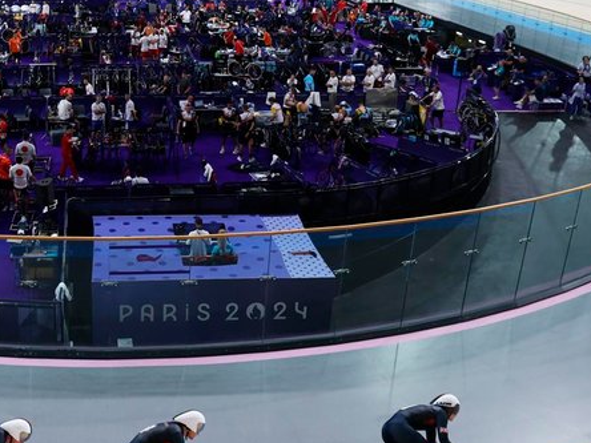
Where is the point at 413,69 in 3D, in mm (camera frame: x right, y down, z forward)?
(2854, -3858, 20820)

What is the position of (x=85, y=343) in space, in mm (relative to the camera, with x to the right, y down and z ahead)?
(-2266, 1331, 8126)

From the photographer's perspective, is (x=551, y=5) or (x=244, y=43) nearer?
(x=244, y=43)

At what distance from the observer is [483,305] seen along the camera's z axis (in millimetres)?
9802

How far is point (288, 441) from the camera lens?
7.32m

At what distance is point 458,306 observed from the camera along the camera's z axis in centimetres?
960

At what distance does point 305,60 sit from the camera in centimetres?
2158

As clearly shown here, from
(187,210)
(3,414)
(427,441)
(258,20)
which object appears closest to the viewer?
(427,441)

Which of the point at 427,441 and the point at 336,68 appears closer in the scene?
the point at 427,441

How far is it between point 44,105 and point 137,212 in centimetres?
722

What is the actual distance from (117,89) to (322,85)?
4872mm

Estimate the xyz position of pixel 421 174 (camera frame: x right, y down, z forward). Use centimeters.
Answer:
(196, -75, 1333)

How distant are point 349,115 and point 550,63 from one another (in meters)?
7.88

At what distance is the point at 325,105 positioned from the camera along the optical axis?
18.1 meters

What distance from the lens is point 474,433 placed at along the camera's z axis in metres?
7.77

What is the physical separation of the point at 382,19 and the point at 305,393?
20420mm

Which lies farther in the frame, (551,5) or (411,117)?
(551,5)

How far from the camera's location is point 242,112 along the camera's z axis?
16.2 metres

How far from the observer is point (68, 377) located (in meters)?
7.76

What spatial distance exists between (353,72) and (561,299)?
1140 centimetres

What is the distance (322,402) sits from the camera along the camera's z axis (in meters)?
7.92

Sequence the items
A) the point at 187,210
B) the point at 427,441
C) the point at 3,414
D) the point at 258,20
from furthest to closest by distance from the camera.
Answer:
the point at 258,20
the point at 187,210
the point at 3,414
the point at 427,441

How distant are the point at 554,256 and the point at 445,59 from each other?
14.5 metres
